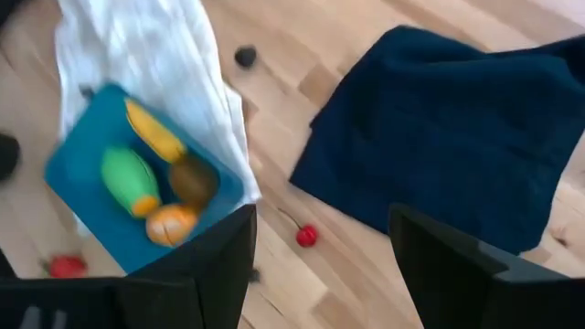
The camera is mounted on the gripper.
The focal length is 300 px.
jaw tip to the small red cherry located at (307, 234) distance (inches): 8
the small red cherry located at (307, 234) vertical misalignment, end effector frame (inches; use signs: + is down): 5
